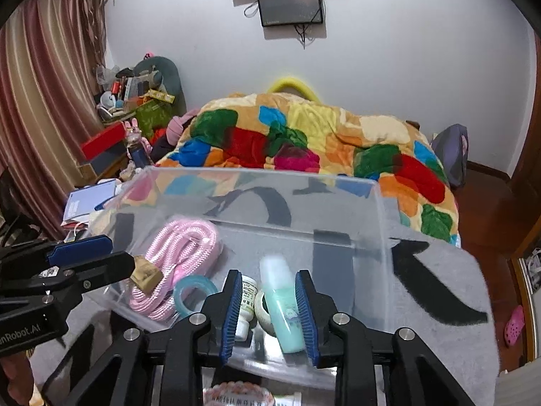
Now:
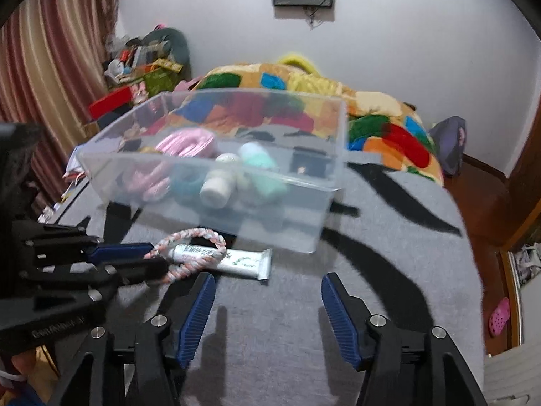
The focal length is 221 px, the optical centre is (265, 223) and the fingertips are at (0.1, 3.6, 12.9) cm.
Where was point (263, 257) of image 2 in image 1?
[293, 401]
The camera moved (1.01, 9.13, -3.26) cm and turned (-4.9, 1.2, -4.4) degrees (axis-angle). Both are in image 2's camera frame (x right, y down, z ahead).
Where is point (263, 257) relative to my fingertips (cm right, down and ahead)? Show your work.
Match in image 1: (293, 401)
Lens distortion: too large to triangulate
Depth by eye ≈ 15.7 cm
Right of the camera = (x − centre x) × depth ÷ focal length = (263 − 265) × 15.7 ÷ 221 = -0.1 cm
Down from the camera = (y − centre y) × depth ÷ focal length = (257 − 223) × 15.7 ÷ 221 = 2.4 cm
From the fingertips = (right, down, depth) − fingertips = (-0.1, 2.4, 15.7) − (0.1, 3.6, 12.9) = (-0.2, -1.2, 2.8) cm
Would closing now pinch that exact spot? no
